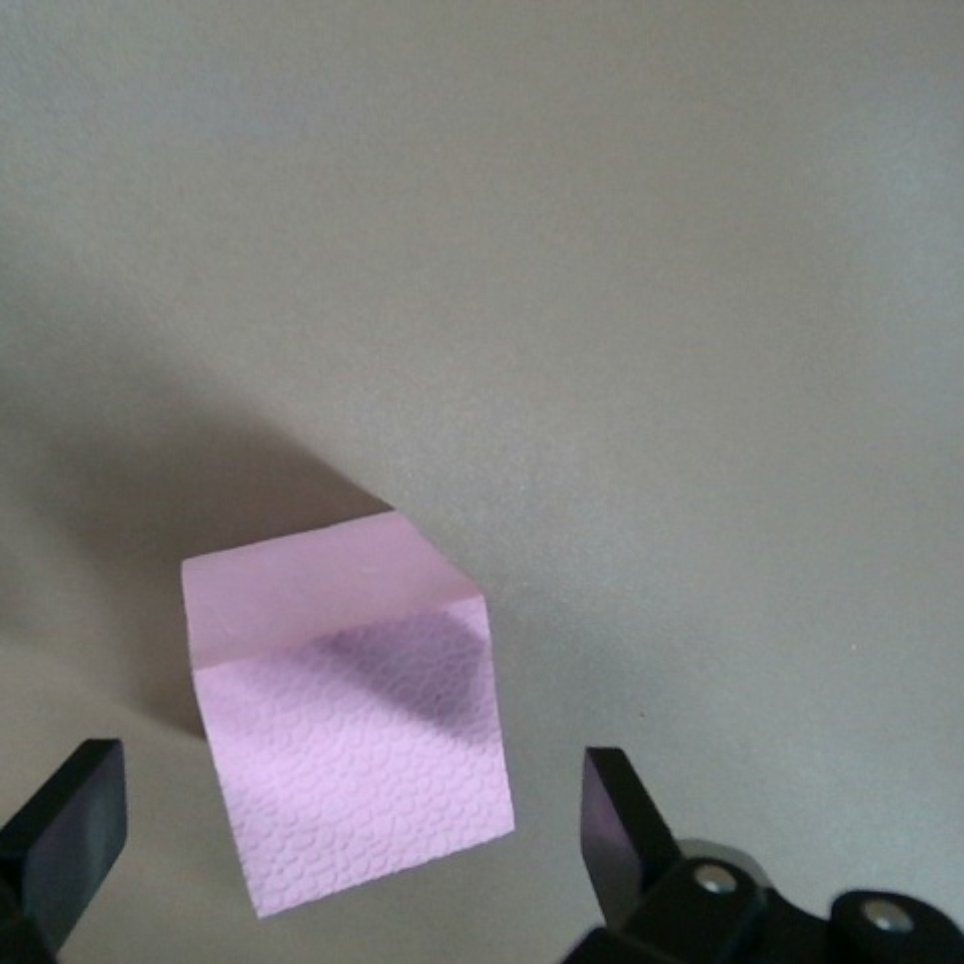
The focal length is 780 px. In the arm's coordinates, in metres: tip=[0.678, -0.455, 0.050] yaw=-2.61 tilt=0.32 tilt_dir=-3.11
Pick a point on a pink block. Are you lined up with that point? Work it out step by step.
Pink block: at (348, 703)
Going straight down, the gripper lands at: (355, 784)
Gap right in the image ≈ -0.002 m
Gap up in the image ≈ 0.021 m
Image right, in the arm's axes = (cos(yaw), sin(yaw)) = (cos(-2.61), sin(-2.61)) = (-0.862, -0.507)
Image up, in the arm's axes = (-sin(yaw), cos(yaw)) = (0.507, -0.862)
Move = gap right × image right + gap up × image up = -0.002 × (-0.862, -0.507) + 0.021 × (0.507, -0.862) = (0.012, -0.017) m
New position = tip + move = (0.678, -0.455) + (0.012, -0.017) = (0.690, -0.472) m
Distance to move = √(0.012² + (-0.017)²) = 0.021 m
Lined up (within 0.02 m)? 0.021 ≥ 0.02, so no
